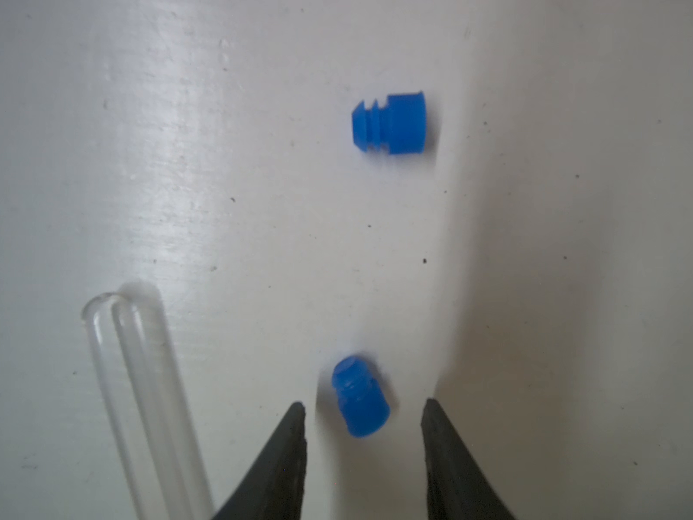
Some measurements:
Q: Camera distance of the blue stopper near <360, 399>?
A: 10.2 cm
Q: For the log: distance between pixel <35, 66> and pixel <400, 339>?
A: 13.7 cm
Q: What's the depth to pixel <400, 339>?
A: 11.2 cm
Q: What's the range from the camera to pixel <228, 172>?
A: 9.4 cm
